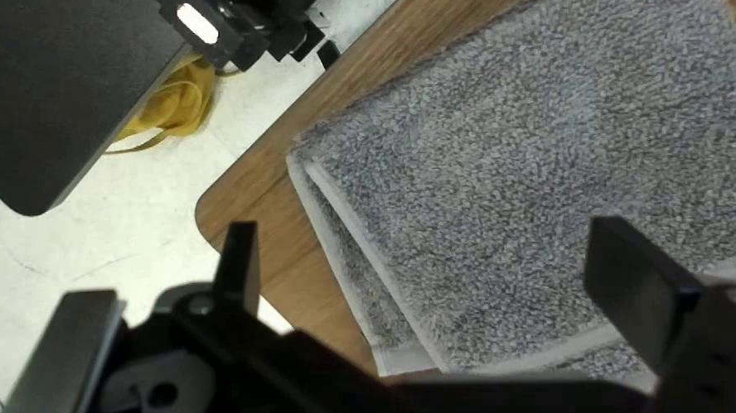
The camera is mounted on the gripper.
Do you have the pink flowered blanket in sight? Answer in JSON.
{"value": false}
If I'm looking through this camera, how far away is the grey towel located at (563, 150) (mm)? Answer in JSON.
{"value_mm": 257}
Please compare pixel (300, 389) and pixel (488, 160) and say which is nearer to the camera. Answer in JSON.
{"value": "pixel (300, 389)"}
